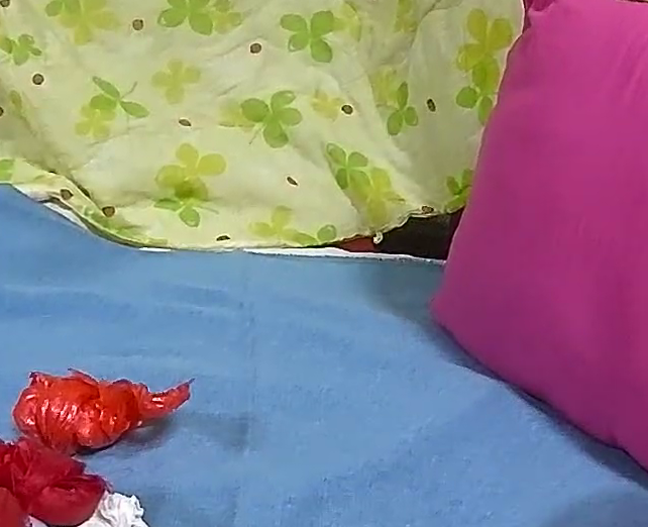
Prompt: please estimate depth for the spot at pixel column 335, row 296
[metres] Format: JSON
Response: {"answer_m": 0.679}

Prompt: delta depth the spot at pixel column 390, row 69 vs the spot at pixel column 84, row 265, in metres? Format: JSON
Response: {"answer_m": 0.281}

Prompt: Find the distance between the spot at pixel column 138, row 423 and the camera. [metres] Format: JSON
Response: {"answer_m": 0.410}

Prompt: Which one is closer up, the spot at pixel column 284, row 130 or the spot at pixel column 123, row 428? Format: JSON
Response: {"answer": "spot at pixel column 123, row 428"}

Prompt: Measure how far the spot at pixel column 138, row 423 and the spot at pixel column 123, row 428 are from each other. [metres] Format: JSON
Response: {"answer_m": 0.032}

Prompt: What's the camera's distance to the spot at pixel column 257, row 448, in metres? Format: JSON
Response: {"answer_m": 0.402}

